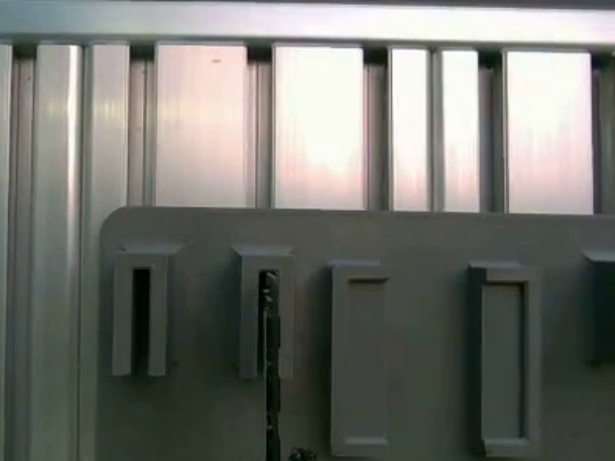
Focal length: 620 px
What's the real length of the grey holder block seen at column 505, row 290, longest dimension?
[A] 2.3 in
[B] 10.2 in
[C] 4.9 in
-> [A]
